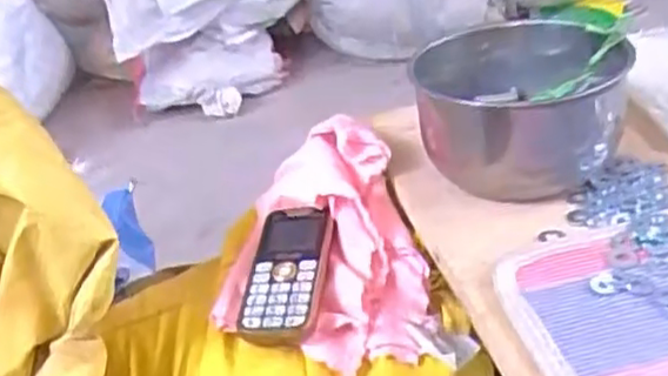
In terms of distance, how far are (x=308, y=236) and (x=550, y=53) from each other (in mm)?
307

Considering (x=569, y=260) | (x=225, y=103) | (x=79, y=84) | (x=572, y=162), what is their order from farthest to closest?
1. (x=79, y=84)
2. (x=225, y=103)
3. (x=572, y=162)
4. (x=569, y=260)

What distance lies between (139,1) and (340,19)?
0.479 m

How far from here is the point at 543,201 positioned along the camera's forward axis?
1.913 ft

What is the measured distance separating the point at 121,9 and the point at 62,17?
14.4 cm

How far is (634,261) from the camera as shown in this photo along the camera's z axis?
0.506m

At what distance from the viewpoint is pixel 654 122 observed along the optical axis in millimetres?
627

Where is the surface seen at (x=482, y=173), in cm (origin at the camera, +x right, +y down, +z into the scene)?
(11.4, -1.1, 59.6)

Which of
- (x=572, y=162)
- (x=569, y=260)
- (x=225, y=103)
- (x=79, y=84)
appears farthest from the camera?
(x=79, y=84)

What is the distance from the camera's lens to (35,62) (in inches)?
68.50

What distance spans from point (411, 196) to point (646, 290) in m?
0.193

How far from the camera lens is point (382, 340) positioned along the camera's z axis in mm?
563

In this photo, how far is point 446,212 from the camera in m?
0.590

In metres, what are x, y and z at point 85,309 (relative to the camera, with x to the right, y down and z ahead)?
(-0.167, 0.082, 0.529)

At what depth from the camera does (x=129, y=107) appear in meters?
1.877

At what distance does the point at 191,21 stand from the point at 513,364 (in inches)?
67.00

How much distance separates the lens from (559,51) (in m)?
0.738

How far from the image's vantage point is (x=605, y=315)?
467 millimetres

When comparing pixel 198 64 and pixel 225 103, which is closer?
pixel 225 103

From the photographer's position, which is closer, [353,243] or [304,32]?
[353,243]

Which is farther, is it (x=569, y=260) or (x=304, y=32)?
(x=304, y=32)

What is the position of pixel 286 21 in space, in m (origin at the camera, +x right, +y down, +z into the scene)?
(-0.123, -0.431, 2.028)

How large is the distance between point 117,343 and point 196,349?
0.077 meters
